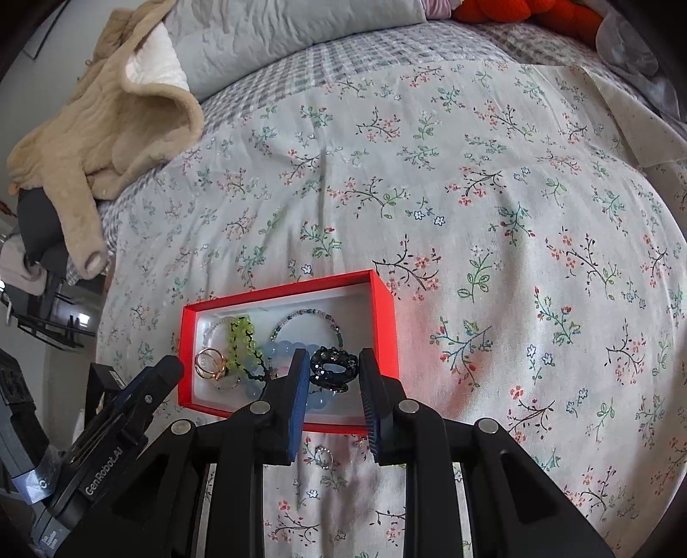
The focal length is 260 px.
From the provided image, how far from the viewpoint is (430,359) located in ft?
0.58

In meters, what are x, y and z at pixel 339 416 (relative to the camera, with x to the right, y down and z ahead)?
(0.002, 0.077, 0.147)

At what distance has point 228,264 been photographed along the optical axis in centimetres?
28.6

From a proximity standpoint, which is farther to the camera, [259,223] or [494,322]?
[259,223]

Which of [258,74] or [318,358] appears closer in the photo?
[318,358]

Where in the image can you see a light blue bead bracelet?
(284, 348)

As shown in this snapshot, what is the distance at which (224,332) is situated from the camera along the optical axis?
21.8 centimetres

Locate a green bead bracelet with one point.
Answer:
(241,339)

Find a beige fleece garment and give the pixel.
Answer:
(99, 125)

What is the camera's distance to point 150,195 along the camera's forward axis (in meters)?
0.42

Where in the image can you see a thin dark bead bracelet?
(309, 320)

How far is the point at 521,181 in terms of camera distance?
0.600 feet

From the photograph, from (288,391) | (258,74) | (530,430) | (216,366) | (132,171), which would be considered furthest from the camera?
(132,171)

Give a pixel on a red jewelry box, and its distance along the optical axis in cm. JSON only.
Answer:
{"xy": [382, 309], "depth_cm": 15.7}

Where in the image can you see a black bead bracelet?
[333, 367]

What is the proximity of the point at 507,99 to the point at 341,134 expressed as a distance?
22.8 centimetres

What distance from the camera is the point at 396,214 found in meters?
0.22

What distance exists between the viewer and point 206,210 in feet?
1.21

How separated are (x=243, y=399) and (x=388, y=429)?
0.15 m

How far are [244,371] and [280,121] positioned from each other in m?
0.33

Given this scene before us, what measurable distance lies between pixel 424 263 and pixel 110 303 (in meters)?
0.59

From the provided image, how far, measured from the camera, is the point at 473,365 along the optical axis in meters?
0.16

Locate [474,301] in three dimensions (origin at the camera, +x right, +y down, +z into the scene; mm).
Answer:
(103, 9, 177)
